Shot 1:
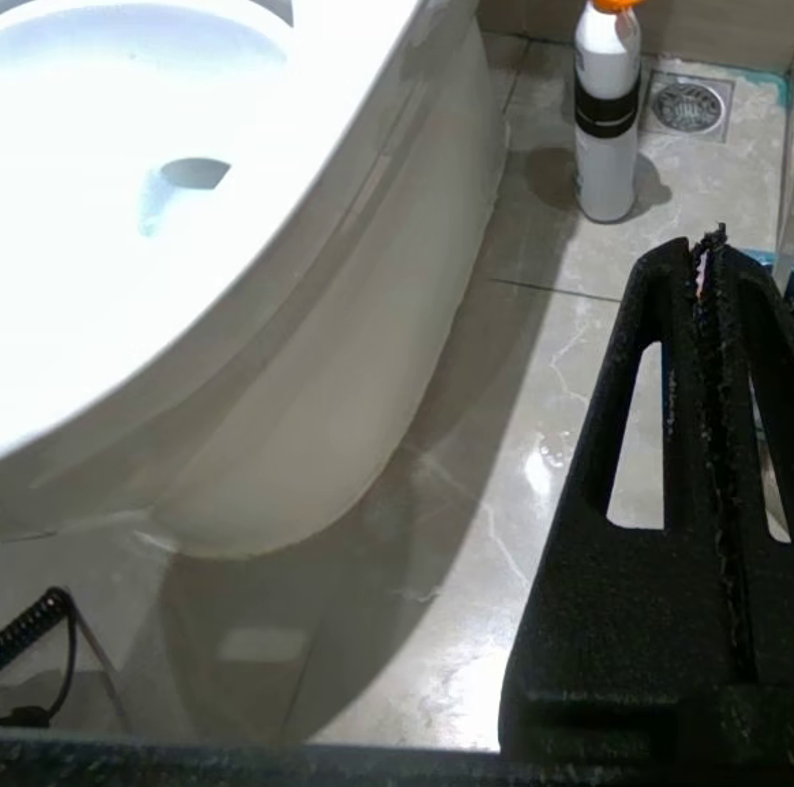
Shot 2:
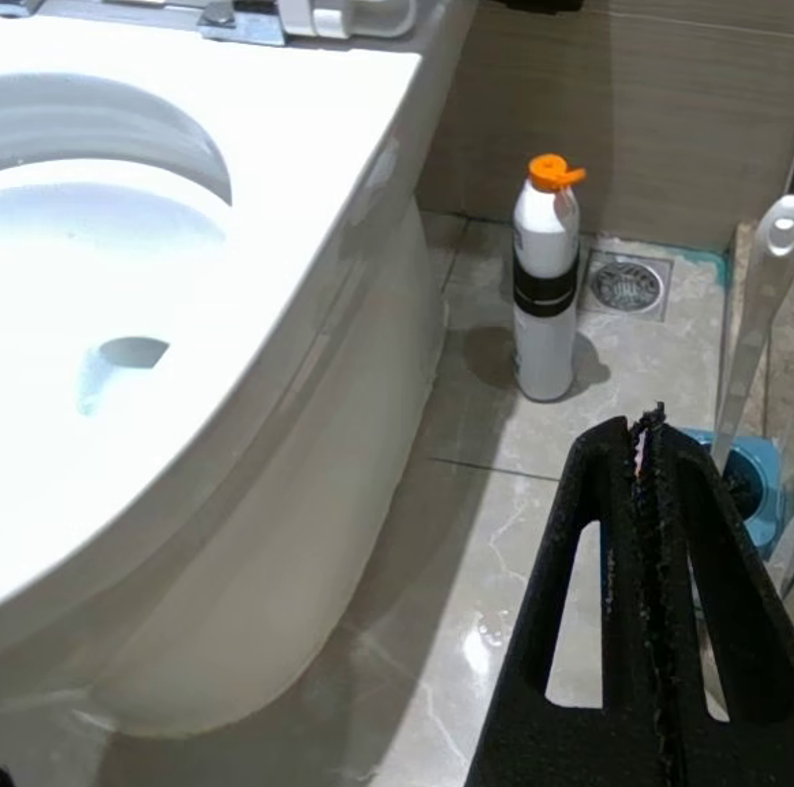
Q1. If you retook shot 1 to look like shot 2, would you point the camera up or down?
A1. up

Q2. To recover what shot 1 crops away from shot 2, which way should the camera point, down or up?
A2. up

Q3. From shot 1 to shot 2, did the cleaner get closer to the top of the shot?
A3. no

